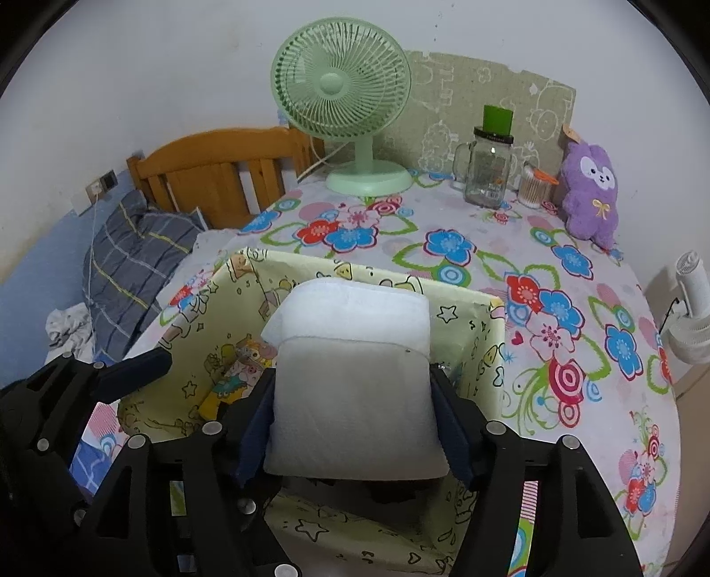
Looking at the floral tablecloth located at 577,284 and the surface at 247,173, the camera sits closer to the floral tablecloth located at 577,284.
Weighing the surface at 417,474 against the surface at 529,269 for camera distance, the nearer is the surface at 417,474.
The distance between the lens and the surface at 233,454 is 6.4 centimetres.
The picture puts the surface at 562,229 at a depth of 38.2 centimetres.
